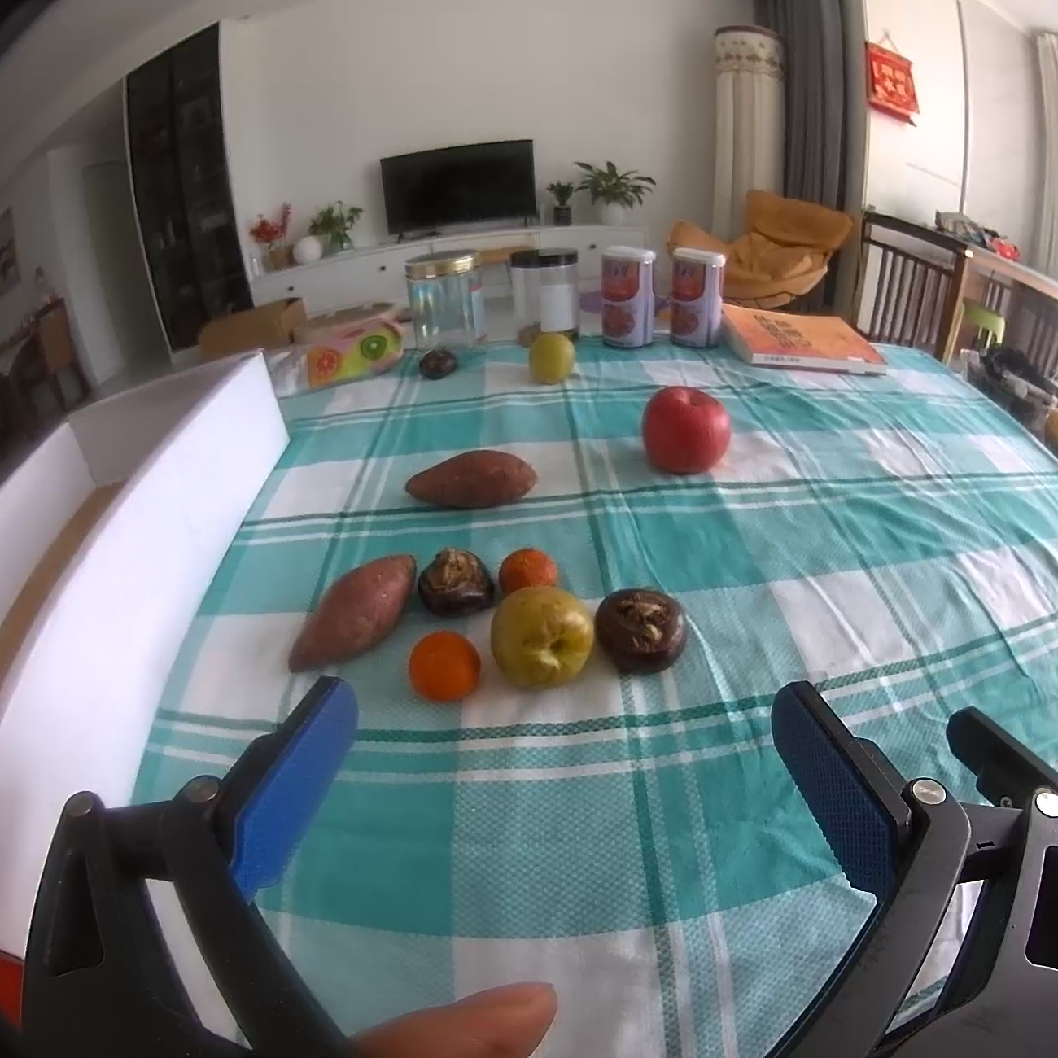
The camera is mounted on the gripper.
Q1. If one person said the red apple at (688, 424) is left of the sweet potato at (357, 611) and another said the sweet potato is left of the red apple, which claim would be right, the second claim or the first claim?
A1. the second claim

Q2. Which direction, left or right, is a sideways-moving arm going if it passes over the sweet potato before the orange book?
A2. right

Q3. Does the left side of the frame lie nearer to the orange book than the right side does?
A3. no

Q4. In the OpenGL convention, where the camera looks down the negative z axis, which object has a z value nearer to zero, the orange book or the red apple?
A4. the red apple

